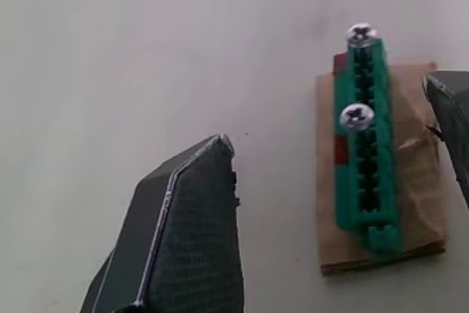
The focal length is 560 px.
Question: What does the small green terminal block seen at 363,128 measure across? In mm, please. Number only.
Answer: 11

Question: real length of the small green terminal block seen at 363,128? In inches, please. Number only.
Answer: 1.7

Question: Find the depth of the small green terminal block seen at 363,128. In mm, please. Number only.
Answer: 101

